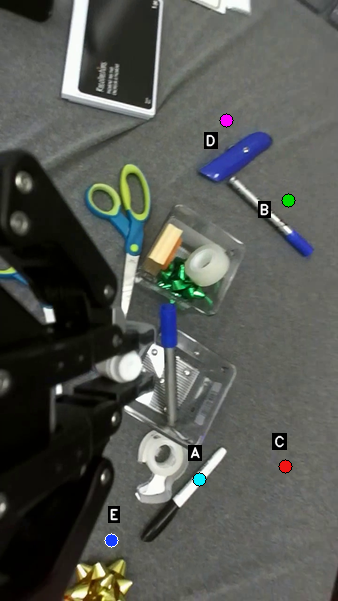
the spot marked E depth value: 39.3 cm.
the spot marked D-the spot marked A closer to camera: The spot marked A.
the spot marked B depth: 52.9 cm.
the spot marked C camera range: 46.3 cm.
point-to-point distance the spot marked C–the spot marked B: 38.3 cm.
